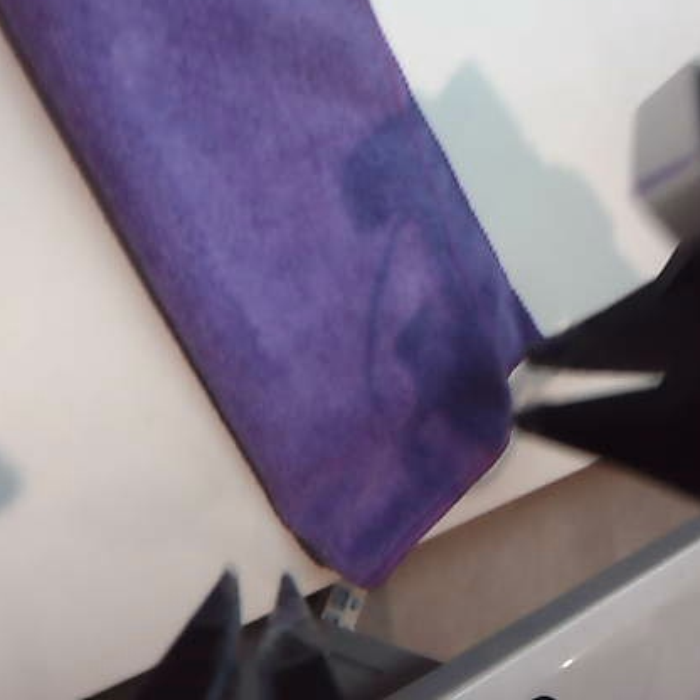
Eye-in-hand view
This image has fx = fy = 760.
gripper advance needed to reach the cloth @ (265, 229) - 200 mm
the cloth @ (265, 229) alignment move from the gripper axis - 18 mm to the left; 38 mm down
